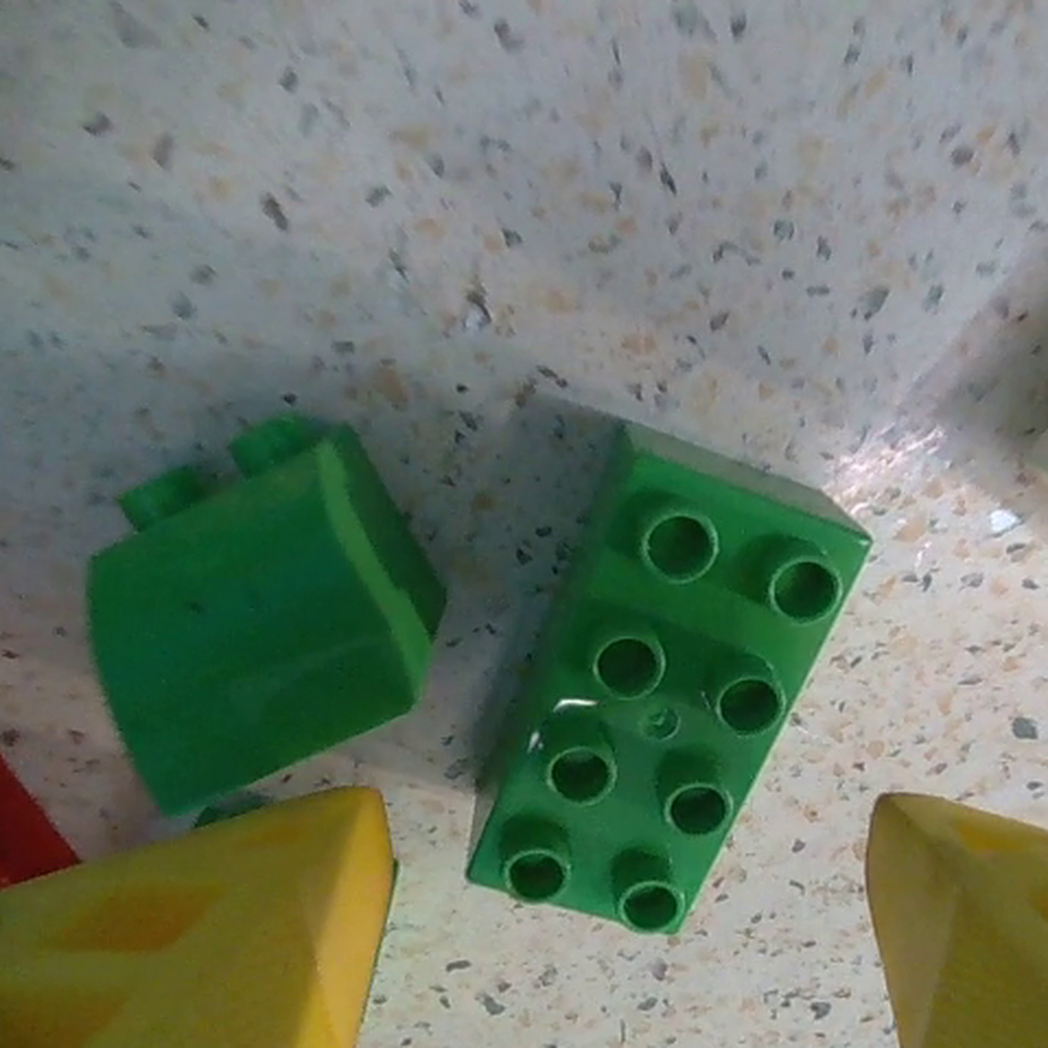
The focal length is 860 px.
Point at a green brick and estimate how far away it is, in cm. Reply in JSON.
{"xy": [268, 611], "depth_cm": 9.3}
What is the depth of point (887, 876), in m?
0.09
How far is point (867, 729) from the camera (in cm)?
13.3
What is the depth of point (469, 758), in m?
0.13
